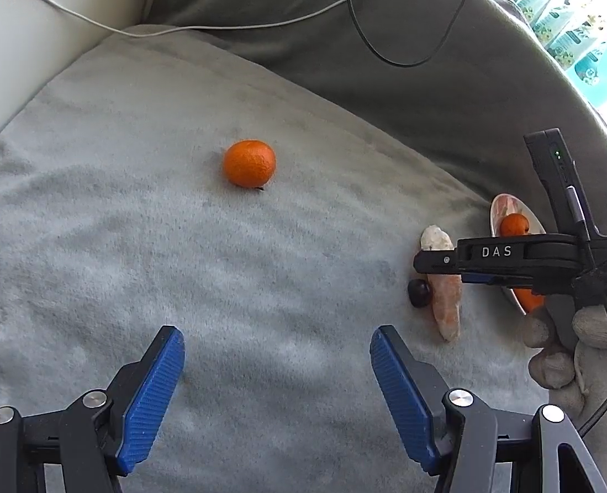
shallower of the spot at pixel column 266, row 212 and the spot at pixel column 151, row 216	spot at pixel column 151, row 216
shallower of the spot at pixel column 74, row 314 and the spot at pixel column 363, row 12	spot at pixel column 74, row 314
shallower of the spot at pixel column 271, row 190 and the spot at pixel column 525, row 102	spot at pixel column 271, row 190
the spot at pixel column 251, row 16 distance to camera (cm)	30.3
